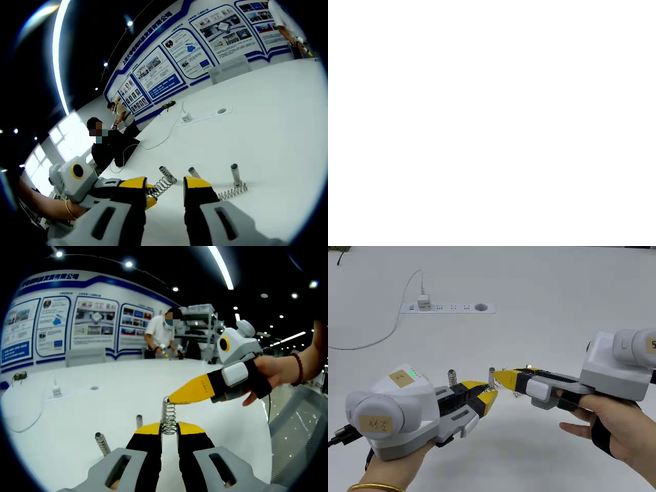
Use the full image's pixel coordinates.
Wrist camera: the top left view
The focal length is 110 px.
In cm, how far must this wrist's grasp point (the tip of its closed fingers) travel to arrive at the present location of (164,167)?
11.0

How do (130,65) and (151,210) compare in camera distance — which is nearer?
(151,210)

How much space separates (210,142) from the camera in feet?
0.967

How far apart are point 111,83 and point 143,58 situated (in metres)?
1.980

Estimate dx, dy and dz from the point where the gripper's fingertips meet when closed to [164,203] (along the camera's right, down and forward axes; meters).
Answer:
(-0.007, 0.110, 0.071)

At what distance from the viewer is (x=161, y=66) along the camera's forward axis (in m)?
2.204

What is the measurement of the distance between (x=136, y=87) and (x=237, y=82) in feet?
9.521

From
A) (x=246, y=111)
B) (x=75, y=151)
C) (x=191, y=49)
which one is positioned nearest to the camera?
(x=246, y=111)

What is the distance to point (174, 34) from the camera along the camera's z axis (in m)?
1.561

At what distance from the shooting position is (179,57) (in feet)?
6.153

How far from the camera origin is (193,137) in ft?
1.219

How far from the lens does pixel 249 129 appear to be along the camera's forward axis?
8.83 inches

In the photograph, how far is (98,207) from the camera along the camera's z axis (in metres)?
0.042

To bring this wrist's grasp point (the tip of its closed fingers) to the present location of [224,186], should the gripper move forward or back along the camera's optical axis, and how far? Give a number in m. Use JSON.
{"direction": "forward", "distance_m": 0.032}

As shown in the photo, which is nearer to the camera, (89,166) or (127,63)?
(89,166)

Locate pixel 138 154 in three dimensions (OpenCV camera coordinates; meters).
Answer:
(-0.140, 0.143, 0.530)

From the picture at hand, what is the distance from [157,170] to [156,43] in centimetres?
251.1

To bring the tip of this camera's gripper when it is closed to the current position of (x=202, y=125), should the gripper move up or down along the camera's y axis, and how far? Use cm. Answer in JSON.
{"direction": "up", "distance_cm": 6.5}

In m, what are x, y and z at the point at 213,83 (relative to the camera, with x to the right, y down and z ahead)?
(0.472, -0.432, 0.936)

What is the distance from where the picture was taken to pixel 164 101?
2.849m

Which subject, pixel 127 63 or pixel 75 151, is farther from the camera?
pixel 75 151

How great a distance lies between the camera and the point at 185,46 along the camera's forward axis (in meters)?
1.642

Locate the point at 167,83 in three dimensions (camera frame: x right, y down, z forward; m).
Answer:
(0.046, -1.024, 2.426)

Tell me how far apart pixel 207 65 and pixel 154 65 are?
123.8 centimetres

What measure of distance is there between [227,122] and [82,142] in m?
4.754

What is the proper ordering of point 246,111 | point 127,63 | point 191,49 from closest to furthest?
point 246,111, point 191,49, point 127,63

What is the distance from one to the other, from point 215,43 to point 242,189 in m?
2.131
